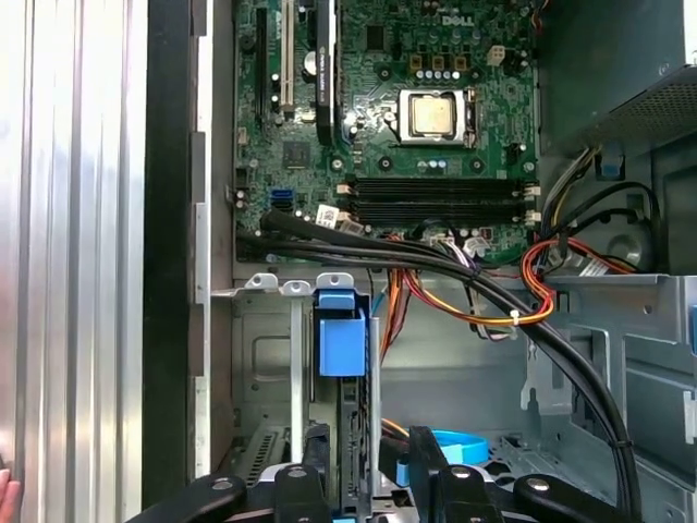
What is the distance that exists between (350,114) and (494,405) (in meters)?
0.27

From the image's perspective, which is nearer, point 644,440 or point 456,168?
point 644,440

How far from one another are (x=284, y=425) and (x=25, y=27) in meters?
0.40

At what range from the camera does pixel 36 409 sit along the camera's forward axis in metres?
0.35

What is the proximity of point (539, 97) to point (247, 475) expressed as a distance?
0.36 metres

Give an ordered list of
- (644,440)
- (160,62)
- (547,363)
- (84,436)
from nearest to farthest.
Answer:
(160,62), (644,440), (547,363), (84,436)

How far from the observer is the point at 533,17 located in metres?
0.36

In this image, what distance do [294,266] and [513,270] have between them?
0.581ft

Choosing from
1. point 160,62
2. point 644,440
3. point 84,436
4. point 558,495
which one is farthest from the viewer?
point 84,436

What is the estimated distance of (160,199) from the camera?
0.18 m

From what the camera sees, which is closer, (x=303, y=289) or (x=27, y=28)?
(x=303, y=289)

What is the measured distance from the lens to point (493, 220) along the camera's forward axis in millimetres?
346

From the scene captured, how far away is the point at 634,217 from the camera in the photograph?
0.36m

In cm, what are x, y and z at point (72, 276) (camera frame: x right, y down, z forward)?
(-22.7, 0.8, 35.1)

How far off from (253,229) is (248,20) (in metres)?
0.17

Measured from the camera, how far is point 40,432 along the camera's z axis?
345 millimetres

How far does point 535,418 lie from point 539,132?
243mm

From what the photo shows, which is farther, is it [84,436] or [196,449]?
[84,436]

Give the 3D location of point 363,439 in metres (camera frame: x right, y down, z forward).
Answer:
(0.007, 0.083, 0.206)

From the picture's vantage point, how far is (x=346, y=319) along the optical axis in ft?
0.66

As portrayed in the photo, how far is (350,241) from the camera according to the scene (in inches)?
10.87

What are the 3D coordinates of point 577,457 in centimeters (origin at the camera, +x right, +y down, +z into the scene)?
(16.2, 13.5, 30.2)

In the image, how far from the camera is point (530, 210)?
33.8 cm
